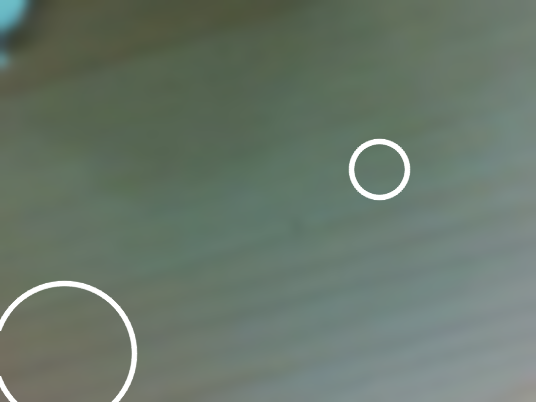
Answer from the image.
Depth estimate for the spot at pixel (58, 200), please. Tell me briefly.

Roughly 4.8 in from the viewpoint.

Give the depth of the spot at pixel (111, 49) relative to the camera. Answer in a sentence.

Its depth is about 4.9 in.

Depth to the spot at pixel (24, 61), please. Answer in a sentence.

It's 4.8 in away.

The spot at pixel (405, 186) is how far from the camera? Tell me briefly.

Looks like 4.8 in.

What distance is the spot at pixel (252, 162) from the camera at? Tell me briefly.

Depth: 4.8 in.

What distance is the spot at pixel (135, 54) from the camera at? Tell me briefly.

Maybe 4.9 in.

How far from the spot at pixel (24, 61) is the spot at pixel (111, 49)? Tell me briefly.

Looks like 0.4 in.

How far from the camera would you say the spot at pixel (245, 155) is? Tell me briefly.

Looks like 4.8 in.

